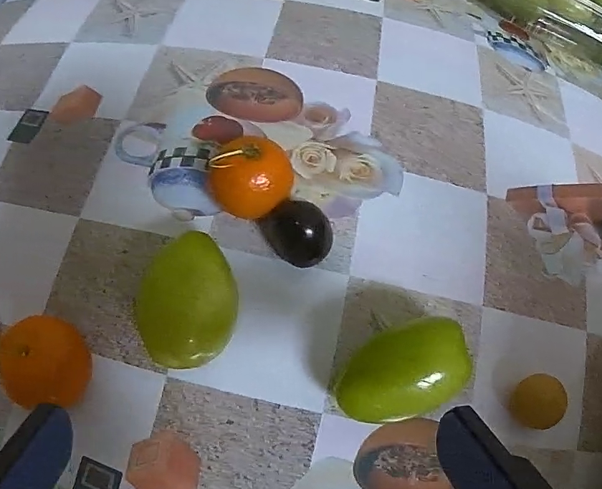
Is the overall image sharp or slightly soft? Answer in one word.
Soft
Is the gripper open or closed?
It is open
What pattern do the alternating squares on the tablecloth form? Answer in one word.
Checkered
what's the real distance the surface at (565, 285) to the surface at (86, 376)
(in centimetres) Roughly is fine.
around 23 cm
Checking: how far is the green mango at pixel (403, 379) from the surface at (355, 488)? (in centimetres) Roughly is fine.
around 5 cm
